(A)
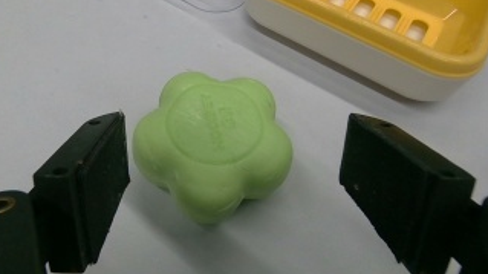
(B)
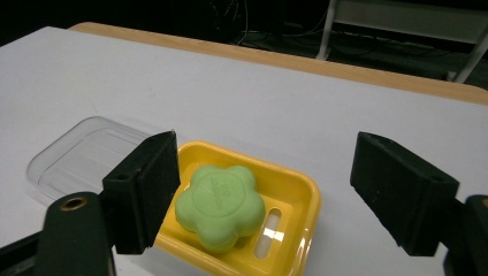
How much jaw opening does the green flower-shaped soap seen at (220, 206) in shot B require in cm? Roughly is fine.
6
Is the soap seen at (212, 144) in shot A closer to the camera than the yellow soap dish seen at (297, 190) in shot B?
yes
